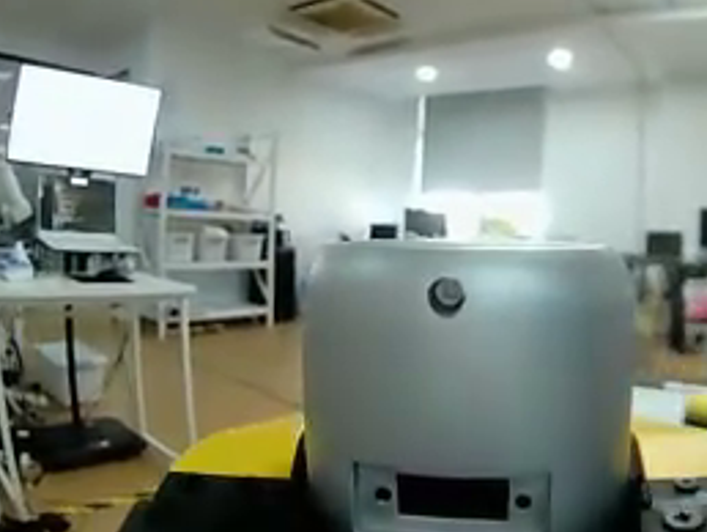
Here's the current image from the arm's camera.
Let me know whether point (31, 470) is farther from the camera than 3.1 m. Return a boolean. False
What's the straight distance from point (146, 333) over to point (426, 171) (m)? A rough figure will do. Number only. 3.5
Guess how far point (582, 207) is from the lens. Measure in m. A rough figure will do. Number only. 5.2
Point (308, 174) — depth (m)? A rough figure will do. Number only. 5.9
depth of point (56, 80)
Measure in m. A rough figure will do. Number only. 1.9
